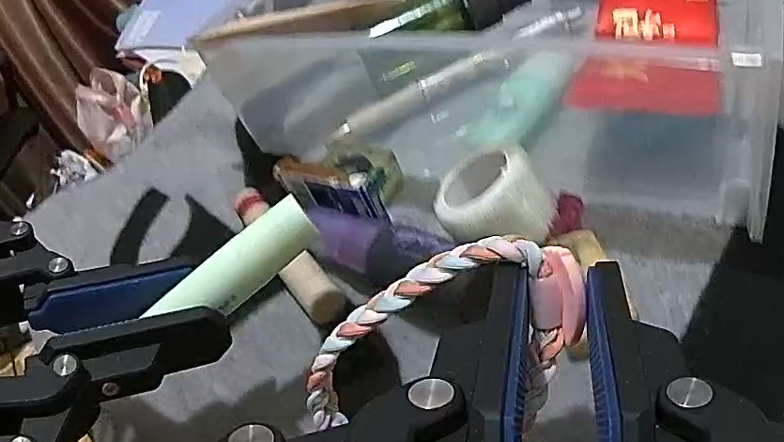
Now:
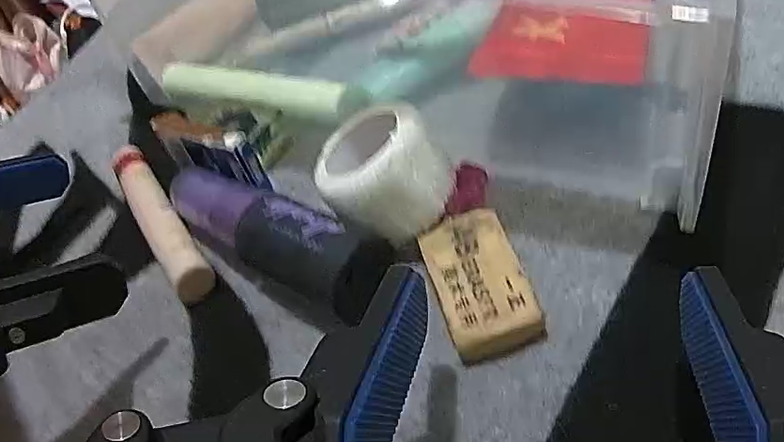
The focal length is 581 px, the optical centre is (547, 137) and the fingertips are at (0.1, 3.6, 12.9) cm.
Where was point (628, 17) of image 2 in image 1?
[697, 65]
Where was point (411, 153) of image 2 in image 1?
[521, 185]
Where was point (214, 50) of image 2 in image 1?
[325, 103]
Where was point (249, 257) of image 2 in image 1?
[379, 280]
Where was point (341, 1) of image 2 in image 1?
[442, 59]
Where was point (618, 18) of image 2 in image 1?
[688, 66]
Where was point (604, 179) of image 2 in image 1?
[682, 200]
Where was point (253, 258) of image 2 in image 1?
[383, 281]
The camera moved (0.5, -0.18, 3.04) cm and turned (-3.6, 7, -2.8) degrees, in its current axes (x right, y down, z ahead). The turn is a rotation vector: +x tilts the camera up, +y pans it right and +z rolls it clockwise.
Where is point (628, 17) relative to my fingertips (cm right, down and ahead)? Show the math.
In image 1: (697, 65)
Lens distortion: small
Corrected for the turn = (697, 65) rotated by (3.6, -7, 2.8) degrees = (628, 35)
Disparity in y = 35 - 17 = 18 px
Pixels from centre = 35 - 137 = -102 px
Depth = (focal length * move down - pixels from centre * move ahead) / disparity = (581 * (-0.18) - (-102) * 3.04) / 18 = (-104.58 - (-310.08)) / 18 = 205.5 / 18 = 11.4 cm
Right of the camera = (x - centre x) * depth / focal length = (628 - 547) * 11.4 / 581 = 1.6 cm
Down from the camera = (y - centre y) * depth / focal length = (17 - 137) * 11.4 / 581 = -2.4 cm
Offset = (right, down, depth) - fingertips = (1.6, -2.4, 11.4) - (0.1, 3.6, 12.9) = (1.5, -6.0, -1.5) cm
Between the fingers? no
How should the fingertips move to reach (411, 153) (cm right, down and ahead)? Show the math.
In image 1: (521, 185)
Lens distortion: small
Corrected for the turn = (521, 185) rotated by (3.6, -7, 2.8) degrees = (448, 146)
Disparity in x = 448 - 411 = 37 px
Pixels from centre = 448 - 547 = -99 px
Depth = (focal length * move right - pixels from centre * move ahead) / disparity = (581 * 0.5 - (-99) * 3.04) / 37 = (290.5 - (-300.96)) / 37 = 591.46 / 37 = 16.0 cm
Right of the camera = (x - centre x) * depth / focal length = (411 - 547) * 16.0 / 581 = -3.7 cm
Down from the camera = (y - centre y) * depth / focal length = (153 - 137) * 16.0 / 581 = 0.4 cm
Offset = (right, down, depth) - fingertips = (-3.7, 0.4, 16.0) - (0.1, 3.6, 12.9) = (-3.8, -3.2, 3.1) cm
Between the fingers? no
